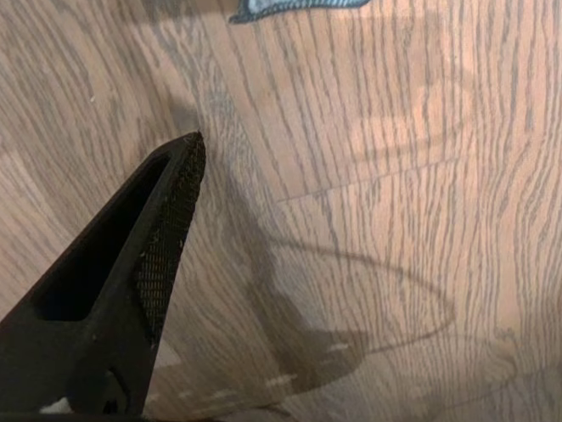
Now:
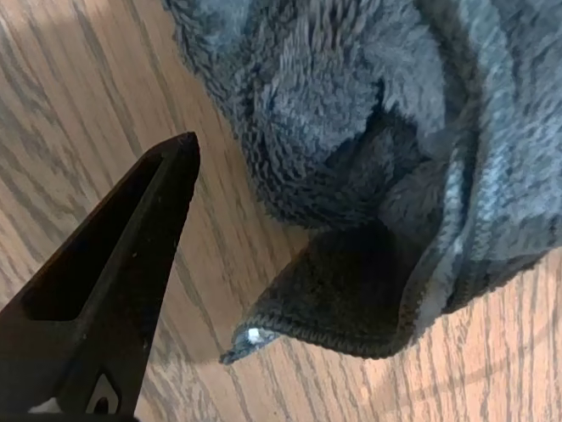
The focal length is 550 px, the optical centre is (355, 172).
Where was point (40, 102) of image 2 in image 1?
out of view
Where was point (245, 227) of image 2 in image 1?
out of view
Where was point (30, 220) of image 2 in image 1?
out of view
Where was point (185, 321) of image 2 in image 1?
[203, 2]
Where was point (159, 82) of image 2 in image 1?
out of view
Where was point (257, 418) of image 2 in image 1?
[256, 97]
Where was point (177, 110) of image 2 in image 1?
out of view
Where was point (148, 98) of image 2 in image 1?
out of view
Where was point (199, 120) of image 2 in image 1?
out of view
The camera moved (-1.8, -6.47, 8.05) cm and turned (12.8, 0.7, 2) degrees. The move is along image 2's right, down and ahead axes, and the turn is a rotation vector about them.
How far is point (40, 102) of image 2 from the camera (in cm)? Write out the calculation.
In image 1: out of view, so can't triangulate
Depth by eye ≈ 13.3 cm
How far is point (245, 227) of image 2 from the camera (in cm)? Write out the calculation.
In image 1: out of view, so can't triangulate
Depth by eye ≈ 16.2 cm
